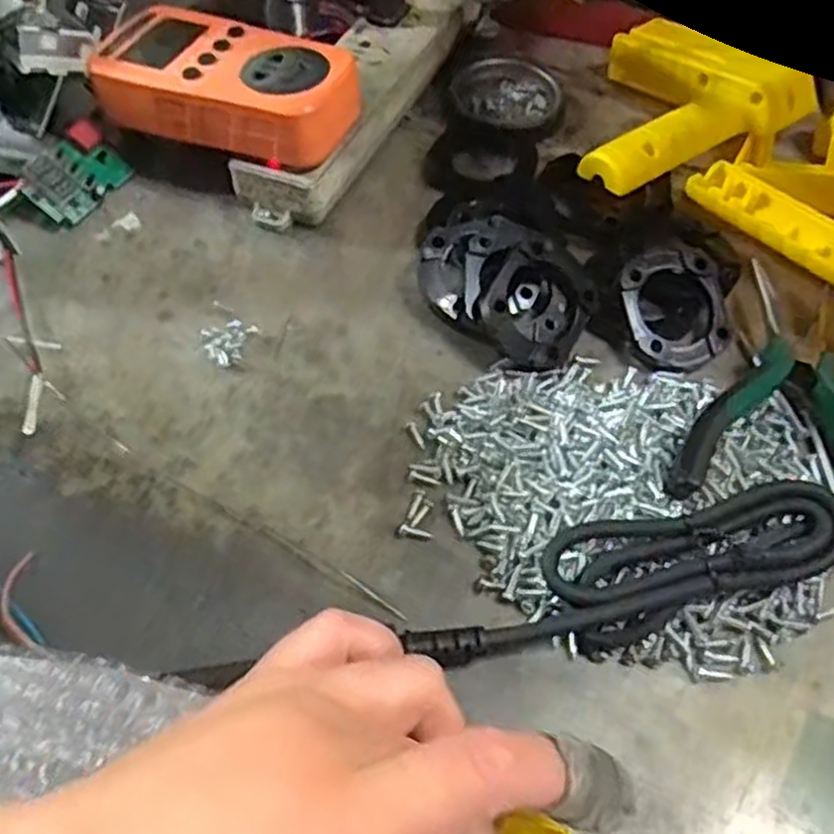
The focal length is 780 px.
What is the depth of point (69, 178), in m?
0.395
